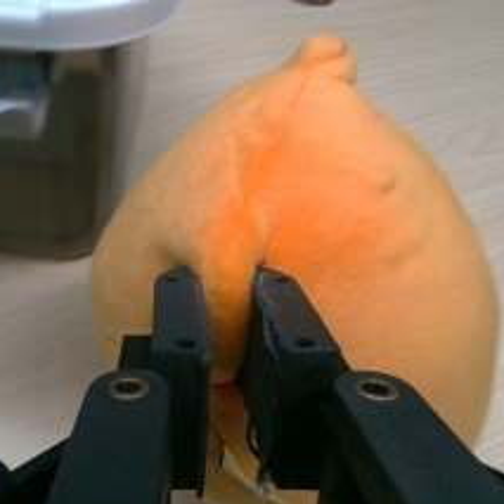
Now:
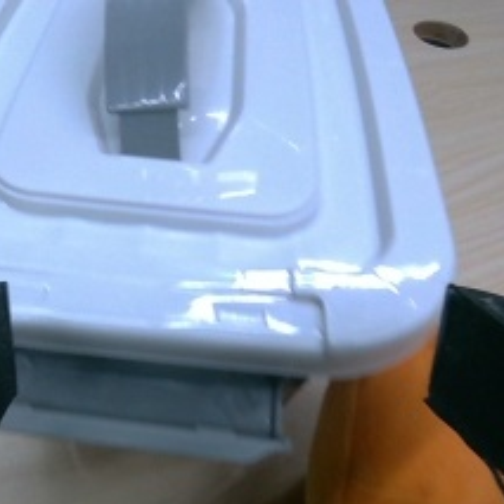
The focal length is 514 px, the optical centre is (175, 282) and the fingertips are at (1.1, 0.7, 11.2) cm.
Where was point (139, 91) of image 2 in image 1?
out of view
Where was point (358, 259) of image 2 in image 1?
out of view
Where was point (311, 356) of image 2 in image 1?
[29, 22]
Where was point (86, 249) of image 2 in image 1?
out of view
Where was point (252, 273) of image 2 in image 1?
out of view
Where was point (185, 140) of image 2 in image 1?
out of view
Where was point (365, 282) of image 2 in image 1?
out of view
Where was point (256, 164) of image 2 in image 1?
out of view
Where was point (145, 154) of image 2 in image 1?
out of view
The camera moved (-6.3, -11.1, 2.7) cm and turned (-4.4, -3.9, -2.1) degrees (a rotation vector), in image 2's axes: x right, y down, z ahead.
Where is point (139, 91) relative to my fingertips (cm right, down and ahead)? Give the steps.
Same point in image 1: out of view, so can't triangulate
Estimated depth ≈ 15.2 cm
Right of the camera = (x - centre x) * depth / focal length = (139 - 175) * 15.2 / 514 = -1.1 cm
Down from the camera = (y - centre y) * depth / focal length = (91 - 282) * 15.2 / 514 = -5.6 cm
Offset = (right, down, depth) - fingertips = (-1.1, -5.6, 15.2) - (1.1, 0.7, 11.2) = (-2.2, -6.3, 4.0) cm
If I closed now, would that point be between the fingertips? no
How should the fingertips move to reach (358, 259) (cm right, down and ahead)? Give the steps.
Same point in image 1: out of view, so can't triangulate
Estimated depth ≈ 13.6 cm
Right of the camera = (x - centre x) * depth / focal length = (358 - 175) * 13.6 / 514 = 4.8 cm
Down from the camera = (y - centre y) * depth / focal length = (259 - 282) * 13.6 / 514 = -0.6 cm
Offset = (right, down, depth) - fingertips = (4.8, -0.6, 13.6) - (1.1, 0.7, 11.2) = (3.7, -1.3, 2.4) cm
If I closed now, would that point be between the fingertips? no
